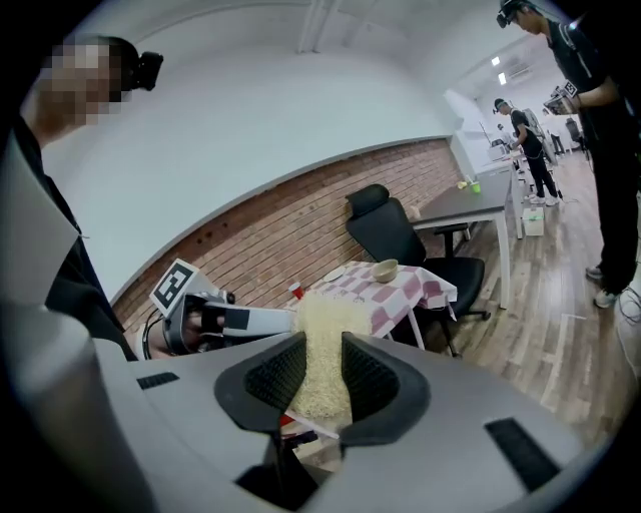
Query: So how far away from us is the pale sponge at (318, 316) in this picture (cm)? Roughly is fine. Leave out the unit.
Result: 12
Query: What's the 3D distance the pale sponge at (318, 316) to the point at (192, 165) (cm)? Roughly is fine. Leave out the unit.
Result: 107
Query: What's the camera's distance to the point at (337, 172) (cm)? Roughly is fine. Leave out the unit.
Result: 106
Query: How much distance separates the camera from the point at (324, 205) (cm)? Roughly is fine. Leave out the unit.
Result: 104
